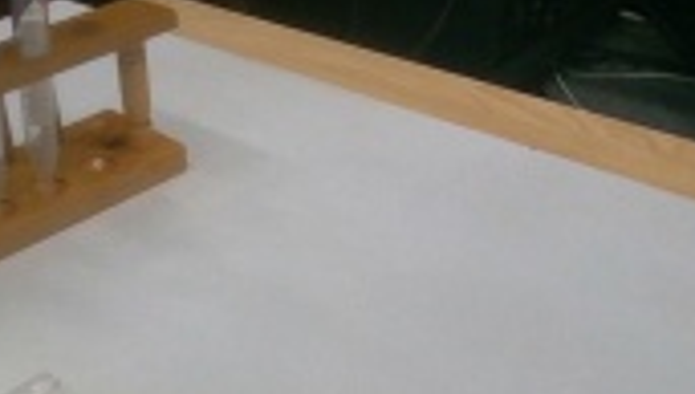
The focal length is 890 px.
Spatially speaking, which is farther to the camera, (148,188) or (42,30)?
(148,188)

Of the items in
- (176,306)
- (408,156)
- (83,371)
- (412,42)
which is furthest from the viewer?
(412,42)

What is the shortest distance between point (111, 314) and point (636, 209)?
24.9 cm

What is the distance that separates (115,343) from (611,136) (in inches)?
12.99

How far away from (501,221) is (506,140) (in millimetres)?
80

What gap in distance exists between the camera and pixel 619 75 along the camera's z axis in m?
2.107

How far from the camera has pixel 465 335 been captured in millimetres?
363

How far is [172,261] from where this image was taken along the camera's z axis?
395 millimetres

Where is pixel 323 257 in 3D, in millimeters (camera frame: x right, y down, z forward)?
(-12, 28, 404)

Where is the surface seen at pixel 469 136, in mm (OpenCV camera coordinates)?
(62, -31, 506)

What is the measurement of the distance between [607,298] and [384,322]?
9.3 cm

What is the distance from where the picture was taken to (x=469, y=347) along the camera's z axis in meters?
0.356

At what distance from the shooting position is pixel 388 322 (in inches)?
14.44

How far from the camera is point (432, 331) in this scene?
14.31 inches

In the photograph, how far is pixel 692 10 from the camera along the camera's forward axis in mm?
1886

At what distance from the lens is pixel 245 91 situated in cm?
55.3

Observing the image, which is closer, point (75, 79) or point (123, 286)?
point (123, 286)

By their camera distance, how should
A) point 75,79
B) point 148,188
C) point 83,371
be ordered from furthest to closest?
point 75,79 > point 148,188 > point 83,371

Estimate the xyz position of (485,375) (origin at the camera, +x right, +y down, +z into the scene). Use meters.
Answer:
(0.051, 0.068, 0.343)

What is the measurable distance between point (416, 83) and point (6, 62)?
0.999ft

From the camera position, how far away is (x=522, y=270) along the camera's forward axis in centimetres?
40.2

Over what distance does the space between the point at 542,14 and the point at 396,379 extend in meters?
1.699

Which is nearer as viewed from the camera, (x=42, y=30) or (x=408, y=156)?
(x=42, y=30)
